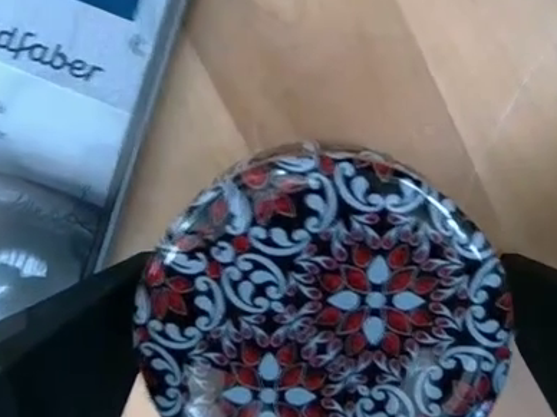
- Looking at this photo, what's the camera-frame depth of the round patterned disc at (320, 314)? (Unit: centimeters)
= 8
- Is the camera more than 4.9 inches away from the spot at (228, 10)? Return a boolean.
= false
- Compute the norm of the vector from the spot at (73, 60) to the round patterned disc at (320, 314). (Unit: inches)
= 3
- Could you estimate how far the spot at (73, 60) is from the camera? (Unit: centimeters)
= 10
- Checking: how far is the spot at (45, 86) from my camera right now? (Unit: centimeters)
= 10
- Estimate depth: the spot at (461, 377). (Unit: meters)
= 0.08
